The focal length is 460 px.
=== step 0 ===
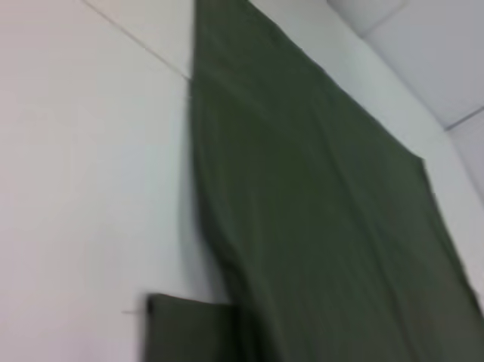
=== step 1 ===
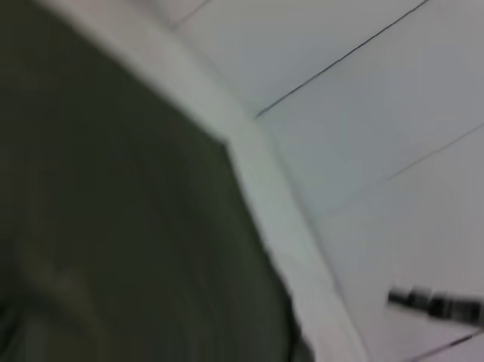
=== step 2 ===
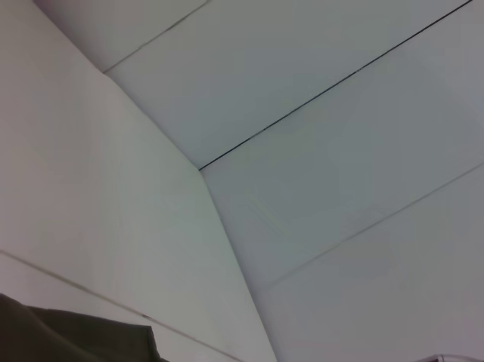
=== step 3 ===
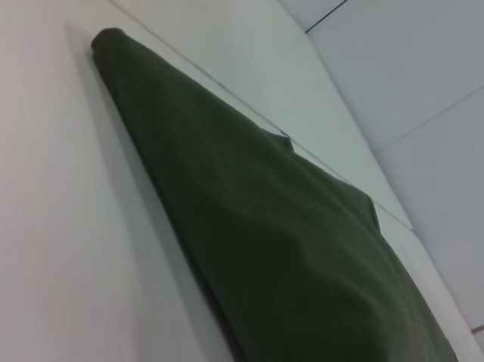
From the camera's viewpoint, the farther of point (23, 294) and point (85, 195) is point (85, 195).
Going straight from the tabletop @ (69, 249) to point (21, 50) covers 4 inches.
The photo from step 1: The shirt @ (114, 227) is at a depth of 17 inches.
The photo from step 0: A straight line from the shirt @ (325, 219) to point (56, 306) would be 11 inches long.
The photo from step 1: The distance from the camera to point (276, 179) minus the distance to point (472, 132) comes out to 6 inches.
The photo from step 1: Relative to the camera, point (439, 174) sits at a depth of 40 inches.
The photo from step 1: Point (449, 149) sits 41 inches from the camera.
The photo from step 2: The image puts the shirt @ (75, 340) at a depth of 16 inches.
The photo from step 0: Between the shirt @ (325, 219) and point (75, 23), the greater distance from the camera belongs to the shirt @ (325, 219).
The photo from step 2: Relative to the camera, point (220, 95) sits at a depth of 43 inches.
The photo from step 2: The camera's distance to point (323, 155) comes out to 43 inches.
